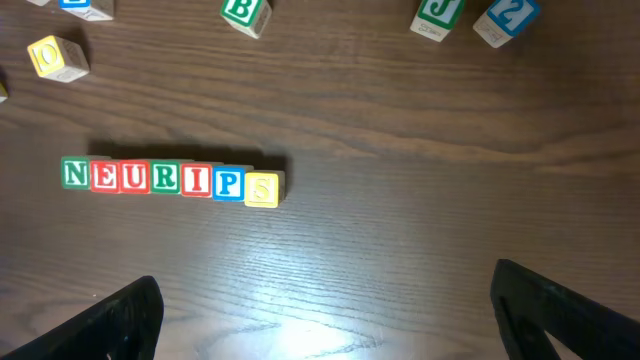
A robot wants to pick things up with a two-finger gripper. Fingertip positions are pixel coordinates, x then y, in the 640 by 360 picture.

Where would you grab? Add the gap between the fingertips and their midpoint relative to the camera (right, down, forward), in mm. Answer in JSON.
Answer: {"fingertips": [[178, 201], [179, 147]], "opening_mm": 53, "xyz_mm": [-135, -3, 318]}

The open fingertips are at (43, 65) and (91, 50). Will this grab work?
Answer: Yes

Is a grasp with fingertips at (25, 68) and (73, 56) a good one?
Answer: No

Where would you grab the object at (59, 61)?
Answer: [[53, 99], [88, 26]]

